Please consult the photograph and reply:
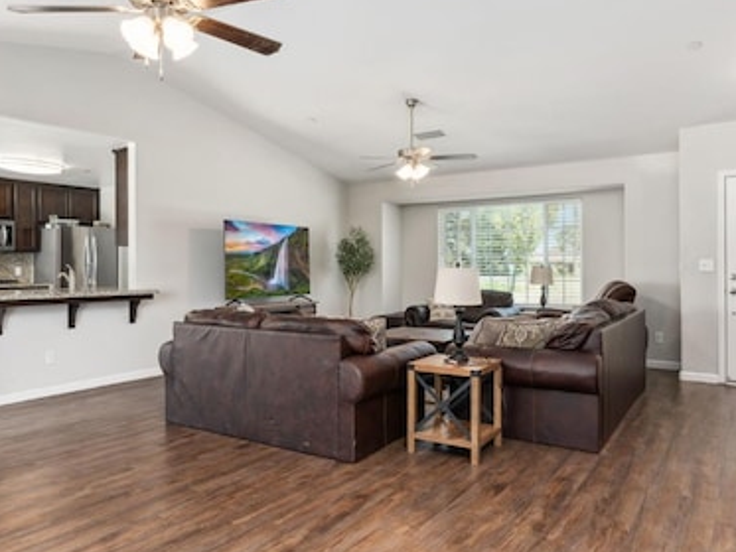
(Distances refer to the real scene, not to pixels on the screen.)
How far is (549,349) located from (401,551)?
1970 mm

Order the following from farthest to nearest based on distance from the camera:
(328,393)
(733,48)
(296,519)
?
(733,48) → (328,393) → (296,519)

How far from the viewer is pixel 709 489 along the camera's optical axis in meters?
3.28

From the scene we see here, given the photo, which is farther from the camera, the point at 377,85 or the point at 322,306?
the point at 322,306

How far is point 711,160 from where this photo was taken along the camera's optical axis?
6.22 metres

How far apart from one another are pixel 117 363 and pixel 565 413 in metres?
4.37

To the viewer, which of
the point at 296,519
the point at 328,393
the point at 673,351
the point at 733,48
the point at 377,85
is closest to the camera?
the point at 296,519

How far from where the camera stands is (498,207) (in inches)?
352

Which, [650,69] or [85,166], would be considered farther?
[85,166]

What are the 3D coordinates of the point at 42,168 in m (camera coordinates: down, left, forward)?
(-1.24, 3.76, 6.90)

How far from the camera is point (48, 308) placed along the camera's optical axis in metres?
5.49

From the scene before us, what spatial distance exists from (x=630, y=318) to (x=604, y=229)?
10.9ft

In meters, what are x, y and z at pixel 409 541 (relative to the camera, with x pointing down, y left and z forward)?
(1.13, -0.17, 2.63)

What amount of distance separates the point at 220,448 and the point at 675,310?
5558mm

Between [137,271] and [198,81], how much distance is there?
217 cm

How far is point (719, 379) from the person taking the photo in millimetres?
6187

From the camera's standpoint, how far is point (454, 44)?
16.8 feet

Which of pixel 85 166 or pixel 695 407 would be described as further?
pixel 85 166

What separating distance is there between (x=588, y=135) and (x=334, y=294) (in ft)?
14.0

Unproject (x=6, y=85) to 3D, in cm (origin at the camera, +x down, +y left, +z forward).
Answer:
(-166, 315, 520)

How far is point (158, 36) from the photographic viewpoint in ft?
9.53

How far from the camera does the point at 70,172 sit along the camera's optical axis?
25.7 ft

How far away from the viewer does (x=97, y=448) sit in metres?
3.93
